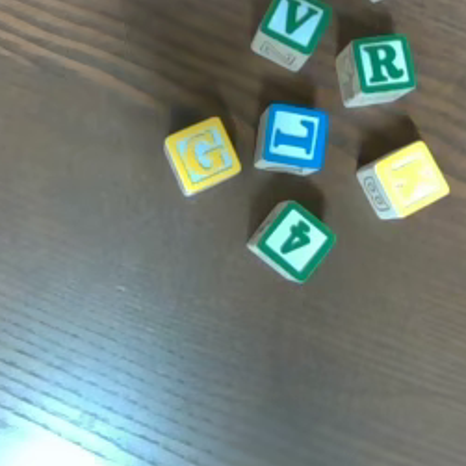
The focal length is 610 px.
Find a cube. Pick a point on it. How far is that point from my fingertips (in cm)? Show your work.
Where the fingertips would meet: at (181, 367), depth ≈ 9.5 cm
Cube: at (292, 242), depth ≈ 29.9 cm
Ahead = object depth − fingertip depth = 29.9 − 9.5 = 20.4 cm
Right of the fingertips ≈ 5.3 cm
Down from the fingertips ≈ 1.0 cm
Distance = √(ahead² + right² + down²) = √(20.4² + 5.3² + 1.0²) = 21.1 cm
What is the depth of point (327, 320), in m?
0.32
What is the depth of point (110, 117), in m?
0.33
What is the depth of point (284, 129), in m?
0.31
